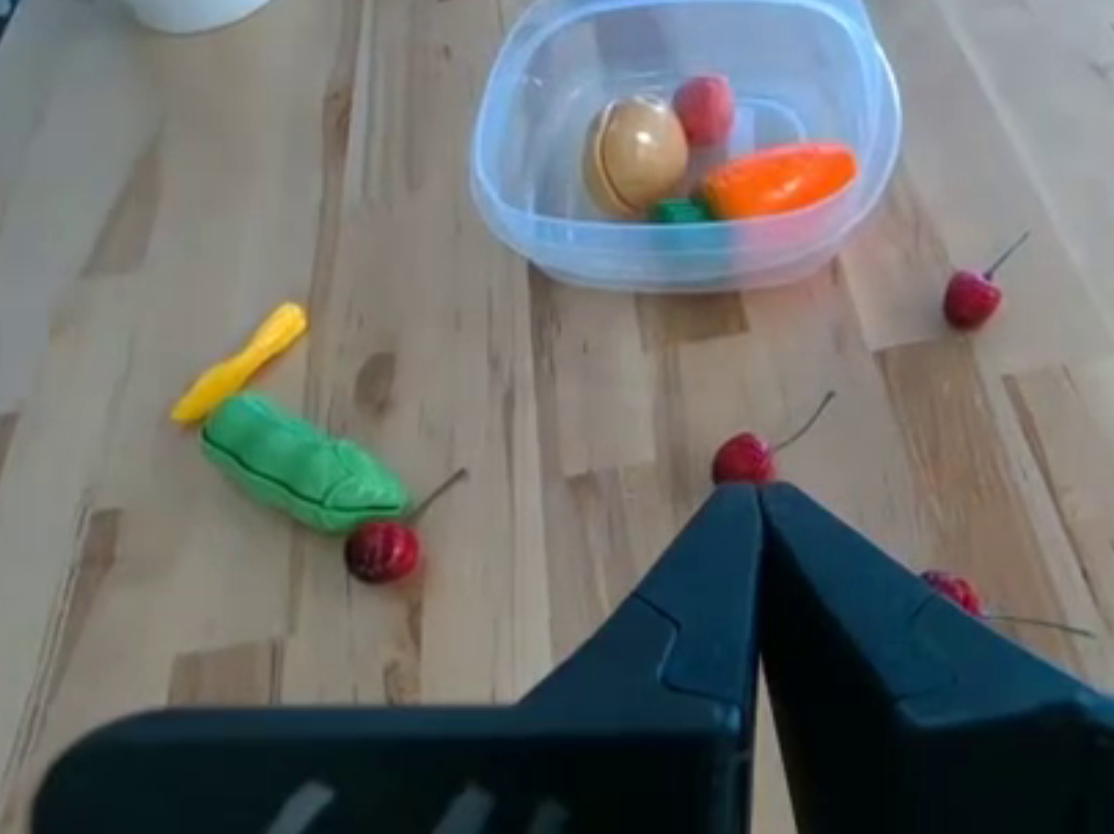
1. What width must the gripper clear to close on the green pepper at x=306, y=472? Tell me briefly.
3.0 centimeters or so.
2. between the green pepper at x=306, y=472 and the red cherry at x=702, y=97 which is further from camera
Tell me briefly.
I'd go with the red cherry.
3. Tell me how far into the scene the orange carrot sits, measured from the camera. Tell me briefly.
35.9 centimeters, roughly.
